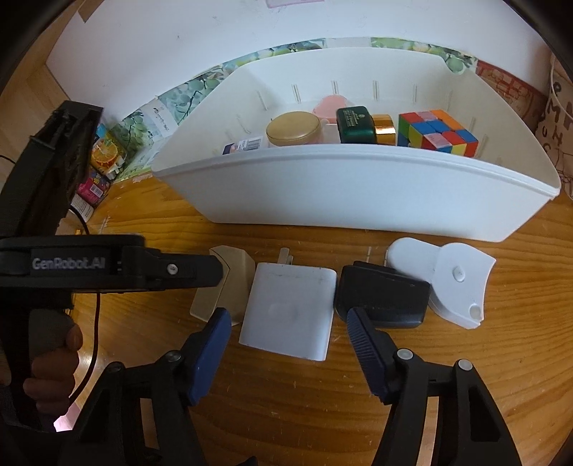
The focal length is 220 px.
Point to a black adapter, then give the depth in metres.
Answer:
(383, 299), 0.122 metres

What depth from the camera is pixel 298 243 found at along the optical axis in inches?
7.11

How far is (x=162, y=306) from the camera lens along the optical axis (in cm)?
18.9

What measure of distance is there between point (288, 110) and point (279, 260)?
25.0cm

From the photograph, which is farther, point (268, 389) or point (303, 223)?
point (303, 223)

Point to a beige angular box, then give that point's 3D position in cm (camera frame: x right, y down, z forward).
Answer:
(233,283), at (-4.0, 2.1, 15.1)

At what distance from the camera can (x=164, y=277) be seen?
9.0 cm

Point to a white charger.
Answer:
(290, 308)

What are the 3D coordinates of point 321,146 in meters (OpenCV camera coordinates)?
(0.015, -0.052, 0.099)

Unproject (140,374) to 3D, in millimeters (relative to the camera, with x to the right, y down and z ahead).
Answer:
(-56, 46, 60)

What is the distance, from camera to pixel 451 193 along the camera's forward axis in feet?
0.326

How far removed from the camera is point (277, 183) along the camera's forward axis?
0.433 feet

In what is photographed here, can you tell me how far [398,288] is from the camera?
123 millimetres

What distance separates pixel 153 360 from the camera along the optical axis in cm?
16.4

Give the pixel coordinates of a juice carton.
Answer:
(107, 153)

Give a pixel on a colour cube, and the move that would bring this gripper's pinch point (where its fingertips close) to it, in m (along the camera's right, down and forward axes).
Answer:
(436, 132), offset (0.114, -0.132, -0.002)

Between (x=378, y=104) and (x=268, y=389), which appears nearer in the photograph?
(x=268, y=389)

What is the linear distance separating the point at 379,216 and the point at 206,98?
0.215m

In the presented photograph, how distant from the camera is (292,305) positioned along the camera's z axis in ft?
0.420

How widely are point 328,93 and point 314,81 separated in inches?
1.08

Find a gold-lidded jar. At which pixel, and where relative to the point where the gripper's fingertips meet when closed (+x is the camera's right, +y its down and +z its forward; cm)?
(294, 129), offset (0.3, -15.2, 5.5)

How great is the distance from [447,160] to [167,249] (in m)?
0.259

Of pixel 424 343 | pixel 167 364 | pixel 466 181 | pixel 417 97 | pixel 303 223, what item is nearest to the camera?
pixel 167 364
